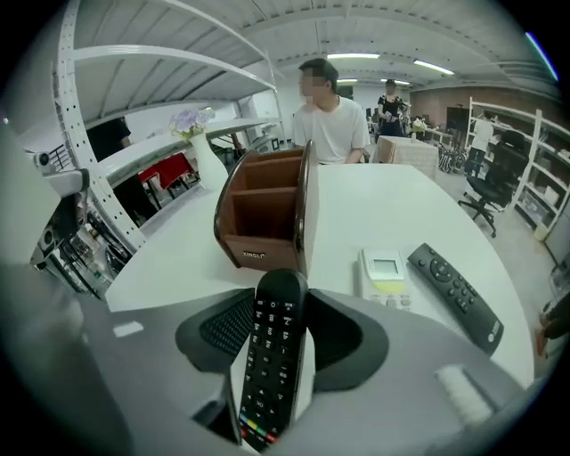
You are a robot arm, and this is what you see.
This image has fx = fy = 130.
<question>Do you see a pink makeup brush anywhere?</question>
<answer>No.</answer>
<question>Where in the image can you see a white remote? If something is missing from the image, reply "skip".</question>
<answer><385, 274></answer>
<question>Tell me which of the point at <327, 211> and the brown holder sits nearer to the lens. If something is missing from the image, reply "skip".</question>
<answer>brown holder</answer>
